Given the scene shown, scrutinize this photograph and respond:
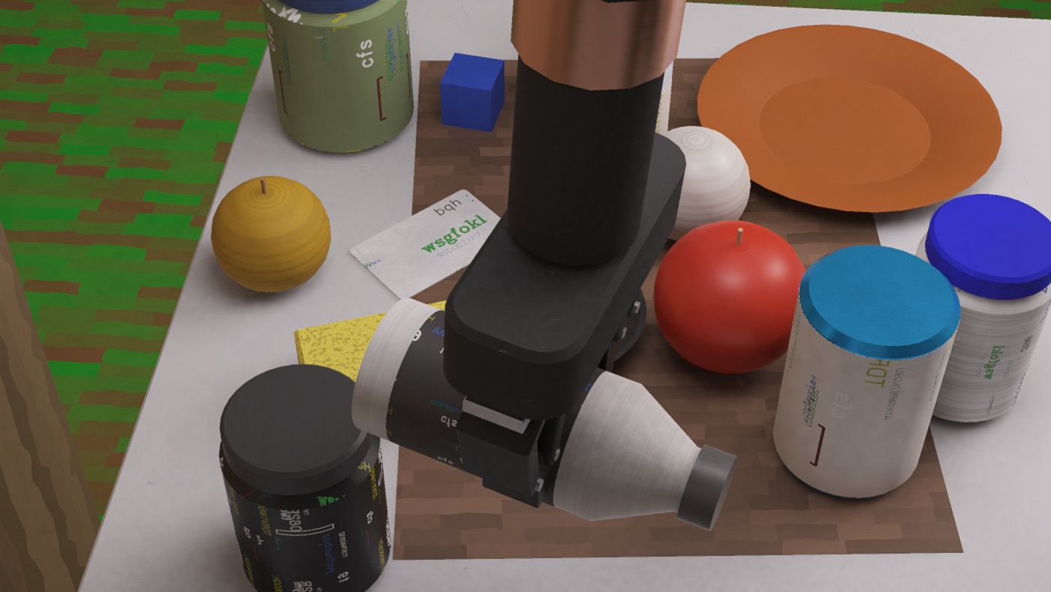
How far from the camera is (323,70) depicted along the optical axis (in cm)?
88.4

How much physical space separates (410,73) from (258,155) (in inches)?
4.23

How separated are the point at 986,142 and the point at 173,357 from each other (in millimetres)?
501

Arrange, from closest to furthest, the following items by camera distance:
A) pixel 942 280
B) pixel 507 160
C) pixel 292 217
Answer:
pixel 942 280 → pixel 292 217 → pixel 507 160

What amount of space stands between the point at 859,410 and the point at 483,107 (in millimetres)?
347

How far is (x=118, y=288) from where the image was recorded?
207.4cm

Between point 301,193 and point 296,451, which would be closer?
point 296,451

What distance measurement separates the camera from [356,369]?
0.76 meters

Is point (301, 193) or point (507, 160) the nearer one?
point (301, 193)

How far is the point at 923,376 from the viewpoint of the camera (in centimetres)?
68.4

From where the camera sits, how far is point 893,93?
3.192ft

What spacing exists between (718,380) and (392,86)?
27.5 centimetres

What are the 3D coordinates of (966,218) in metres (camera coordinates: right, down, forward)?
(0.216, -0.038, 0.736)

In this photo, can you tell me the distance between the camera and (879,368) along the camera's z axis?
0.67 metres

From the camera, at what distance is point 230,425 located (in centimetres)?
64.6

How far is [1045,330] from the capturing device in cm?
82.9

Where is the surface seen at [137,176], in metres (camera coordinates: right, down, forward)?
(-0.580, -0.178, 2.241)
